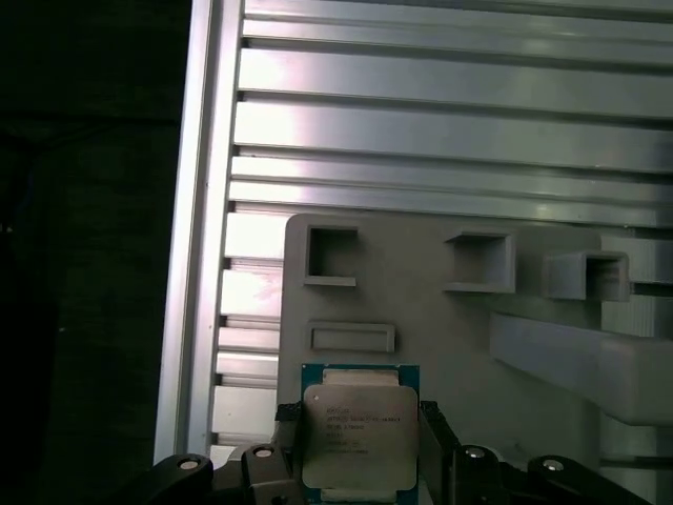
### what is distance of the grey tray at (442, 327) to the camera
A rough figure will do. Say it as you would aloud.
Two hundred eighty millimetres.

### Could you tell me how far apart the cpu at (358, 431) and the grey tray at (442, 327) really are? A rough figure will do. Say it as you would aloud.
One hundred forty-five millimetres.

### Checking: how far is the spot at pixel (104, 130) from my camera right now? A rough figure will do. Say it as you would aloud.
One thousand one hundred thirty millimetres.

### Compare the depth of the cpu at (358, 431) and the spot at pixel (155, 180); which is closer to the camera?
The cpu at (358, 431).

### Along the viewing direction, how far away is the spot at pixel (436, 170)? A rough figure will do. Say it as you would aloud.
Two hundred ninety-five millimetres.

